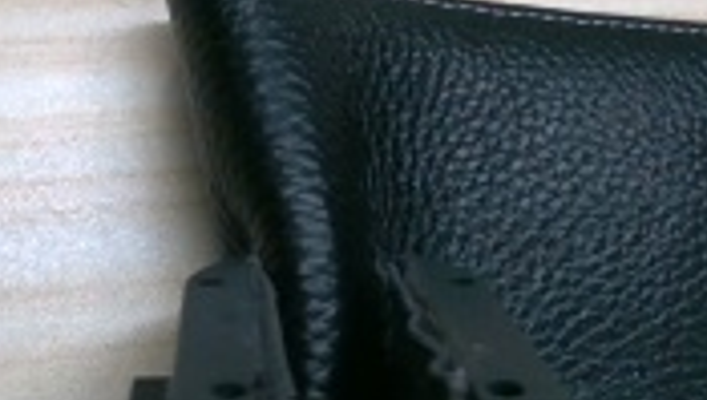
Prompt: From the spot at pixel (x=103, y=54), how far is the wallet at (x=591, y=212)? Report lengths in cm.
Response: Around 6.8 centimetres.

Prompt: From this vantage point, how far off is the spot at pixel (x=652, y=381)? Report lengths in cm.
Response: Around 11.1 centimetres.

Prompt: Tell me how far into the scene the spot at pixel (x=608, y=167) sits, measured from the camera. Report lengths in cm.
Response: Around 12.1 centimetres.

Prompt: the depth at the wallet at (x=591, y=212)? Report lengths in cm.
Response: Around 11.6 centimetres.

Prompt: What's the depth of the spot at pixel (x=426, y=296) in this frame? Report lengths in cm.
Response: Around 8.8 centimetres.

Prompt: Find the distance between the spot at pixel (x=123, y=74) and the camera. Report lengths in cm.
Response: Around 12.0 centimetres.

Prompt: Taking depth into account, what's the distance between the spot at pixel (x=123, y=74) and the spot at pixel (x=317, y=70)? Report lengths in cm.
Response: Around 3.4 centimetres.

